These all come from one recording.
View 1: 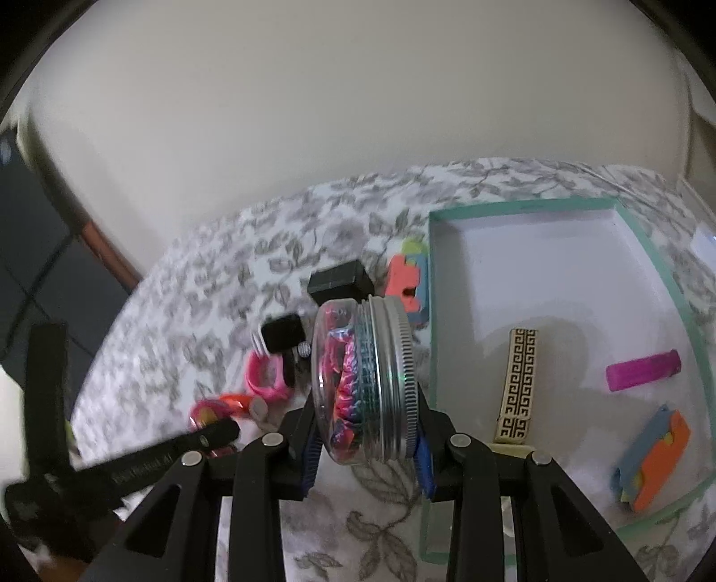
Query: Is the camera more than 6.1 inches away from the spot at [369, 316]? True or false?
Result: False
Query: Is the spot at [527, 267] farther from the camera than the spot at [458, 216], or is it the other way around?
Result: The spot at [458, 216]
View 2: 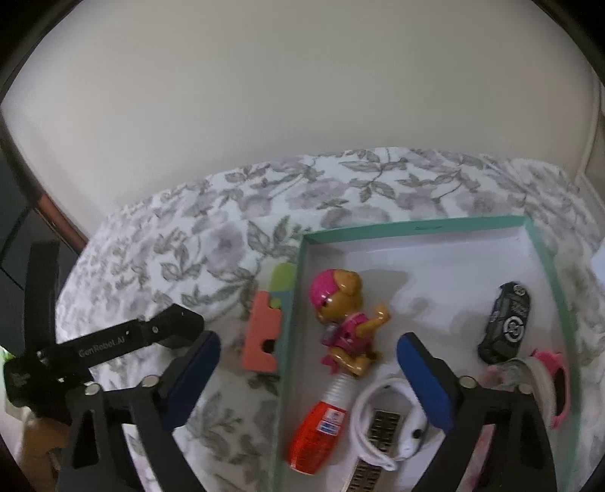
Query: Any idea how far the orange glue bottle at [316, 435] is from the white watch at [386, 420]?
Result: 1.8 inches
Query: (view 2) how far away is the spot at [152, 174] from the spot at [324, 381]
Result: 24.2 inches
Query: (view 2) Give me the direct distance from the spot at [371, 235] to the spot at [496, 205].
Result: 6.7 inches
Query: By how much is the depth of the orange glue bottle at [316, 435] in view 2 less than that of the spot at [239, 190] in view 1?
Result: 18.4 inches
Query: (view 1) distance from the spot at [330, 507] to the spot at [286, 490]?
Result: 5.0 inches
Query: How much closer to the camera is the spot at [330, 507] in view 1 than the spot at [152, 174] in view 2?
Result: 12.4 inches
